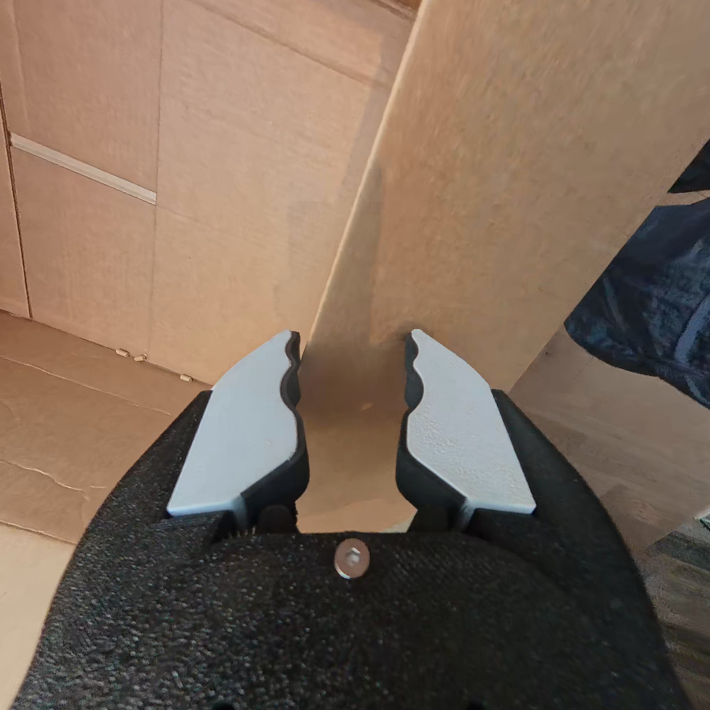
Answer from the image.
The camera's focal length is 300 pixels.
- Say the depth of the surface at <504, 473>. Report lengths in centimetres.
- Depth: 7 cm.
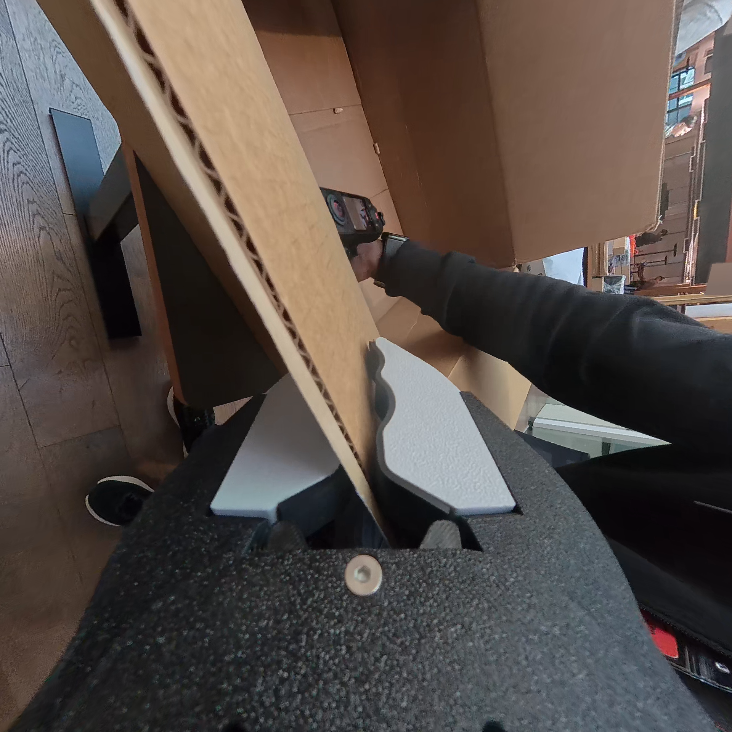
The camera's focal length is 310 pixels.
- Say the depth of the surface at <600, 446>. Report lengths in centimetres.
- Depth: 379 cm.
